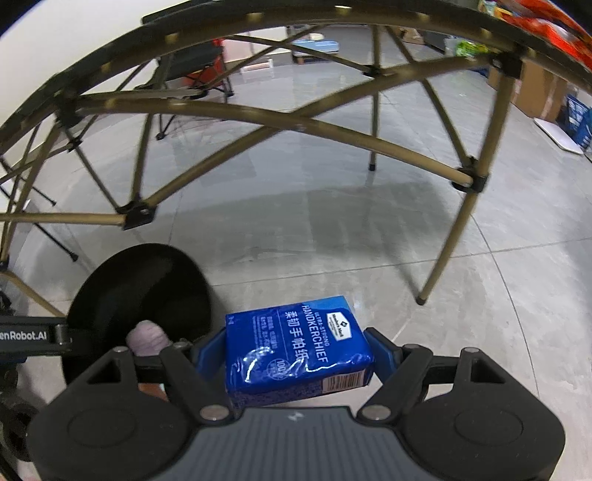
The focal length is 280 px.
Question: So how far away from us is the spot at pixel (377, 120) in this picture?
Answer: about 60.0 cm

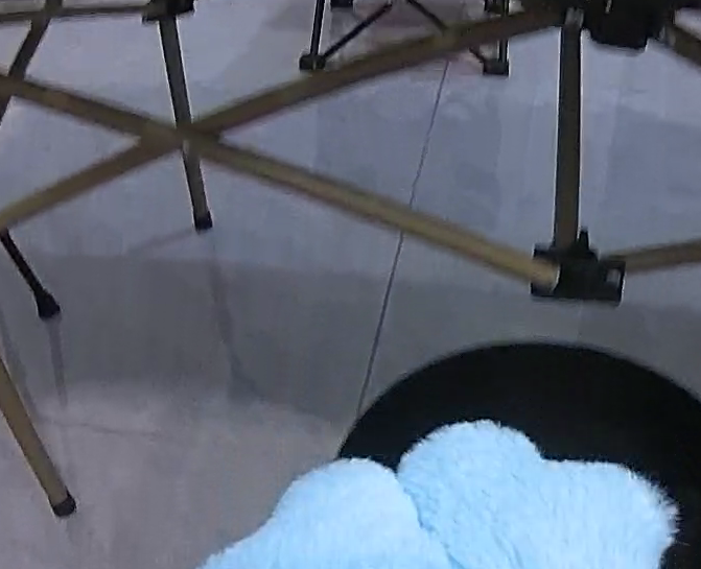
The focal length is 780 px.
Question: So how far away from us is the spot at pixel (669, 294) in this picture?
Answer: about 84.4 cm

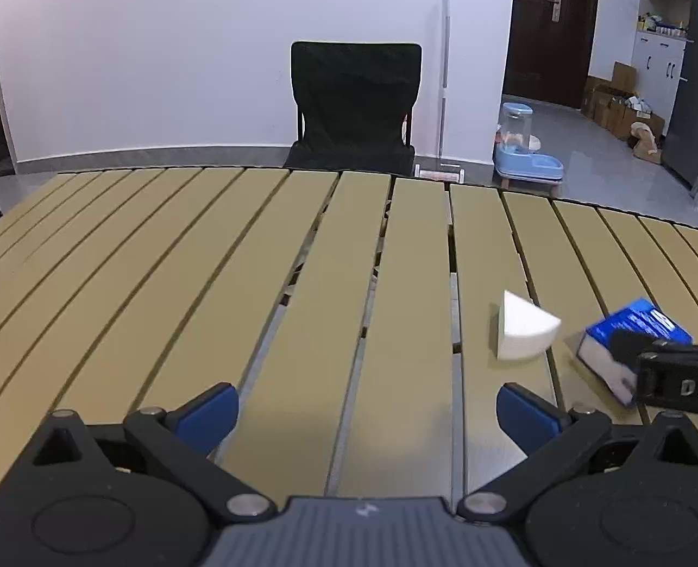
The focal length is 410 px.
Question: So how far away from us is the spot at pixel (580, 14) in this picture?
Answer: about 265.4 cm

